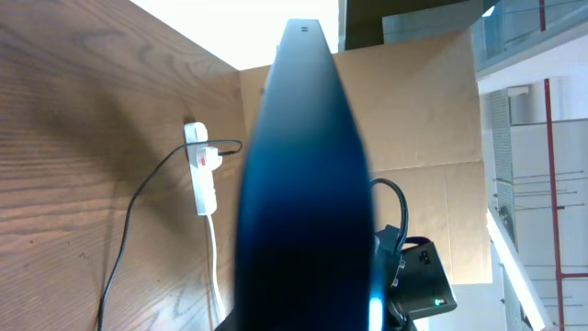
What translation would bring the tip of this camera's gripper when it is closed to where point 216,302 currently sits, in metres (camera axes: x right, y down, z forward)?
(-0.019, 0.001, -0.020)

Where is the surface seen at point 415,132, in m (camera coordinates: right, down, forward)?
(0.378, -0.104, 0.946)

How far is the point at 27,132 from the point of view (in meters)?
0.317

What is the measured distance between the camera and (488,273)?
97.0 centimetres

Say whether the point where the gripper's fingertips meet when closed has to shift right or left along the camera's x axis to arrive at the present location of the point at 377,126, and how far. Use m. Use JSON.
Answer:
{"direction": "right", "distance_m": 0.262}

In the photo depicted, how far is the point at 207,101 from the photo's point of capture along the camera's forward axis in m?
0.781

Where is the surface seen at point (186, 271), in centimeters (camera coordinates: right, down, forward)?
(-22.0, 21.1, 59.2)

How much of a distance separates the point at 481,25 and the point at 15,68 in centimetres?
354.7

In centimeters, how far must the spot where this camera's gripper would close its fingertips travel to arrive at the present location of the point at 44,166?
36.9

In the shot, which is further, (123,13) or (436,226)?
(436,226)

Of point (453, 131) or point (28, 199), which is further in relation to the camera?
point (453, 131)

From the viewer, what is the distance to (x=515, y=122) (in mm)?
2788

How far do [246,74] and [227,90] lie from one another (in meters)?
0.152

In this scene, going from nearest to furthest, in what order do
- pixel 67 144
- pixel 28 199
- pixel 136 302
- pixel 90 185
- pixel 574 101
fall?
pixel 28 199
pixel 67 144
pixel 90 185
pixel 136 302
pixel 574 101

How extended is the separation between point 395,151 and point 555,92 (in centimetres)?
271.2

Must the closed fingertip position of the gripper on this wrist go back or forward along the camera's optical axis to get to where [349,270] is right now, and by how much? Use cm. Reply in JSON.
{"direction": "back", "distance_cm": 4.1}

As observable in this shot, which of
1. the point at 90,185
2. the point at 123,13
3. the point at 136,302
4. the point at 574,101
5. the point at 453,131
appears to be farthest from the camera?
the point at 574,101

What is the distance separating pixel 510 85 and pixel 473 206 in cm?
232.5

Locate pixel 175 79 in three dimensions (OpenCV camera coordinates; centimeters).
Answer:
(-25.8, -18.3, 63.1)

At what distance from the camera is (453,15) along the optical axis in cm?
270.7

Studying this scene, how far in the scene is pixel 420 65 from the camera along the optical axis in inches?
36.40

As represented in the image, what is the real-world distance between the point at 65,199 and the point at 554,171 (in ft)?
11.760

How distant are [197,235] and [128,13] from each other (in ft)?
1.457

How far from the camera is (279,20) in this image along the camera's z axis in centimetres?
69.9

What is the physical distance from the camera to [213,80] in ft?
2.749

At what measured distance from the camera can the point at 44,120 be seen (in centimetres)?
33.7

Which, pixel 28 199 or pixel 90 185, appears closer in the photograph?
pixel 28 199
